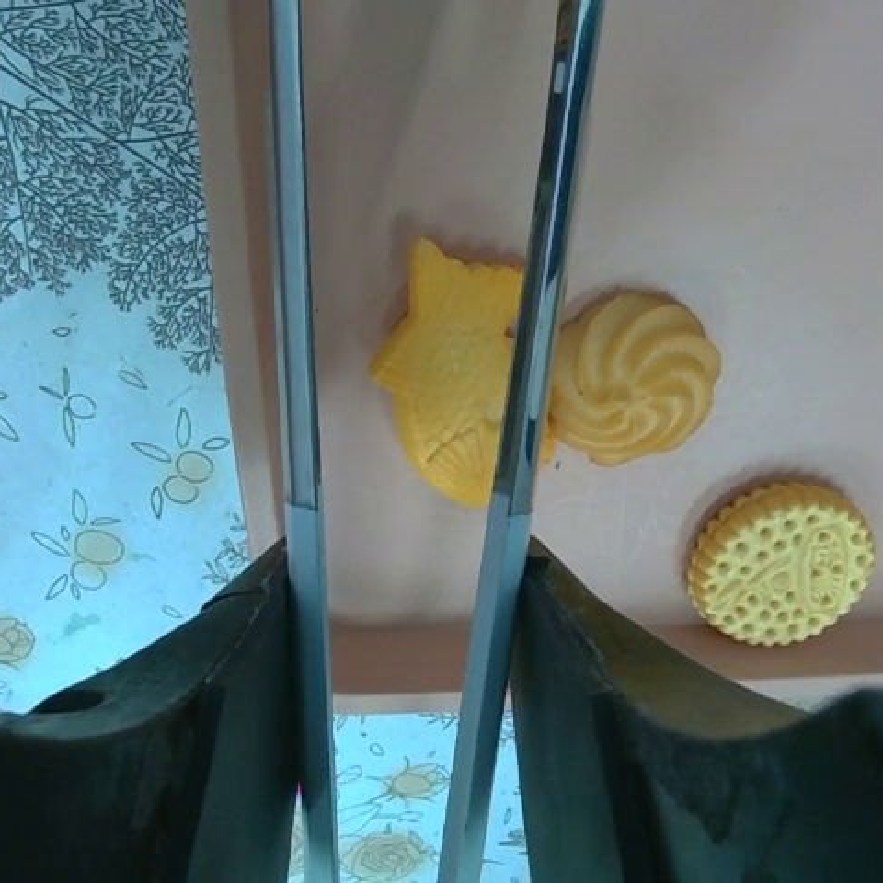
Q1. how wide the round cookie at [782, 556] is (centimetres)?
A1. About 4.7 centimetres, judging by the image.

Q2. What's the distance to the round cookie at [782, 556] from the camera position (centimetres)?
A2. About 20.4 centimetres from the camera.

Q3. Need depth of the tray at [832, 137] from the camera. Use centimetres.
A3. It's about 17.1 centimetres away.

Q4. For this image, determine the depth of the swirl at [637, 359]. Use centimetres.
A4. About 17.6 centimetres from the camera.

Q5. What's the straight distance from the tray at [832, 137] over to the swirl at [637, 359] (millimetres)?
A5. 63 millimetres or so.

